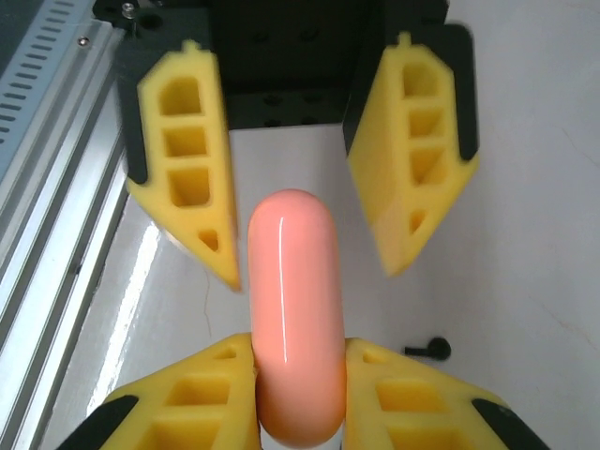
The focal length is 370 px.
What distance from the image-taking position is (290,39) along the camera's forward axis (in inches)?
4.78

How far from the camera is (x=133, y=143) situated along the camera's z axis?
0.093 m

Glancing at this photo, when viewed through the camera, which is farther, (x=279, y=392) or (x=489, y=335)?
(x=489, y=335)

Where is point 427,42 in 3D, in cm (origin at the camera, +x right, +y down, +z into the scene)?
(3.6, -5.1, 10.3)

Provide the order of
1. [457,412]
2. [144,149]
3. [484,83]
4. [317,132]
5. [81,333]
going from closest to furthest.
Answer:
[457,412], [144,149], [81,333], [317,132], [484,83]

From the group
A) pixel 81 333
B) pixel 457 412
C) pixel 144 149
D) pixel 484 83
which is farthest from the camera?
pixel 484 83

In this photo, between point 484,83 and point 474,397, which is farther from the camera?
point 484,83

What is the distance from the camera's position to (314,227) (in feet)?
0.265

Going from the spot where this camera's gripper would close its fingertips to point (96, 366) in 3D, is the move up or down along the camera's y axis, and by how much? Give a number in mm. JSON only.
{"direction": "down", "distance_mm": 59}

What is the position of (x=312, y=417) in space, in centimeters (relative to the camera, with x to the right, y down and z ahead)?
(0.3, 3.9, 7.3)

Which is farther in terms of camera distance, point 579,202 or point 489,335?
point 579,202

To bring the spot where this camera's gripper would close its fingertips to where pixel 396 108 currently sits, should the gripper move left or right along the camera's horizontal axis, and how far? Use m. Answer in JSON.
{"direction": "right", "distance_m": 0.025}

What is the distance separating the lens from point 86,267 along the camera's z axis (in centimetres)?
26.3

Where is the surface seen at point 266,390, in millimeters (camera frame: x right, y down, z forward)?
(-6, 34, 76)

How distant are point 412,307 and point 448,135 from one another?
199 mm

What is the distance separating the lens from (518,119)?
1.140 feet

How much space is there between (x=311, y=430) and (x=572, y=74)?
45.6 cm

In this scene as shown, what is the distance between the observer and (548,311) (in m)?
0.283

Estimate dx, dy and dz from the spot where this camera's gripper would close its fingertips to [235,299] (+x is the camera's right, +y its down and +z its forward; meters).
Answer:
(-0.046, 0.020, 0.170)

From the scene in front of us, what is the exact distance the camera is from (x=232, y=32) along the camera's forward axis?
11.6 centimetres

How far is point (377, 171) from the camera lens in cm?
11.3

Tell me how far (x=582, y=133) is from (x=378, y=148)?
0.351 m

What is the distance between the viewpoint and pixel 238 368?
0.240 feet

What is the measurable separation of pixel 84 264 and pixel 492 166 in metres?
0.343

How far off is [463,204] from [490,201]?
0.026m

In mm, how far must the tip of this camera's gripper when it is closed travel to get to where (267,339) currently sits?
21

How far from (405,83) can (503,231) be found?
0.245 m
